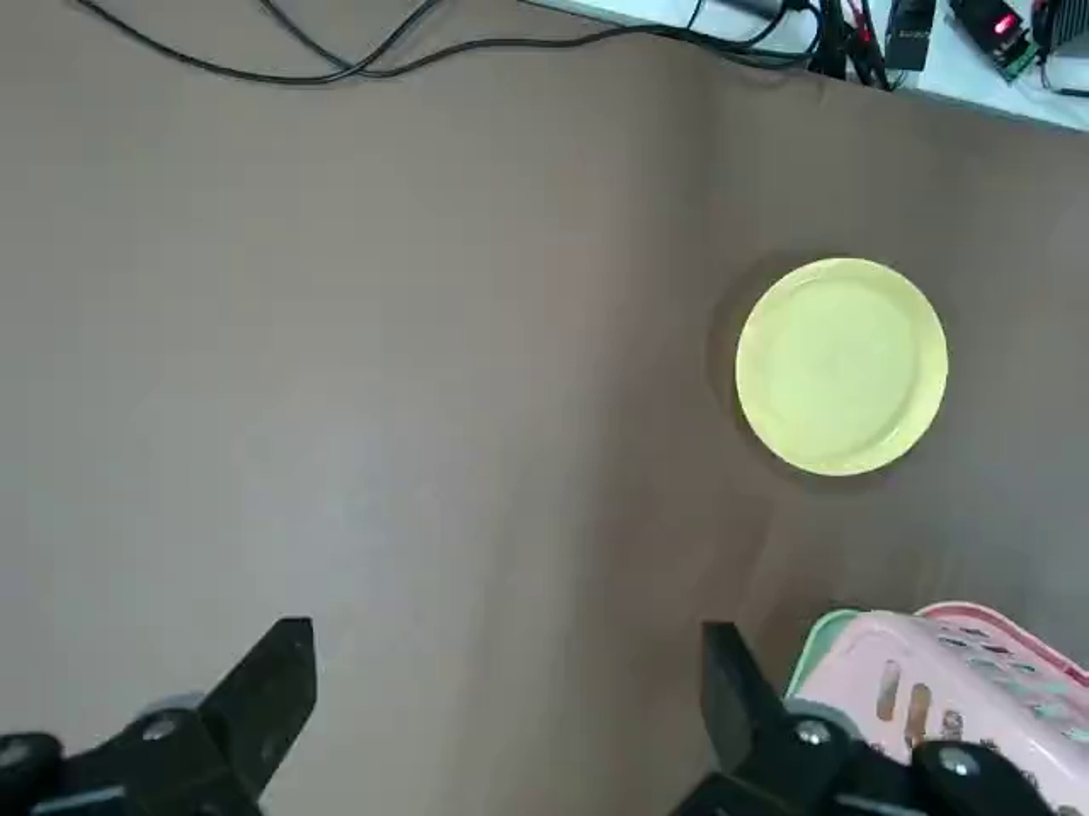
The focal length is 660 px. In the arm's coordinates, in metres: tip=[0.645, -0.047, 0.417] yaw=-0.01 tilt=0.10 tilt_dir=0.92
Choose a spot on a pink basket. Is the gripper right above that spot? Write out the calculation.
Pink basket: pixel (950, 672)
Spot straight below the gripper: (517, 454)
Gap right in the image ~ 0.257 m
Gap up in the image ~ -0.113 m
Image right, in the arm's axes = (cos(yaw), sin(yaw)) = (cos(-0.01), sin(-0.01)) = (1.000, -0.010)
Image up, in the arm's axes = (-sin(yaw), cos(yaw)) = (0.010, 1.000)
Move = gap right * image right + gap up * image up = 0.257 * (1.000, -0.010) + (-0.113) * (0.010, 1.000) = (0.256, -0.116) m
Goal = tip + move = (0.645, -0.047) + (0.256, -0.116) = (0.901, -0.163) m
Distance to move = sqrt(0.256**2 + (-0.116)**2) = 0.281 m
Lined up (within 0.02 m)? 0.281 >= 0.02, so no
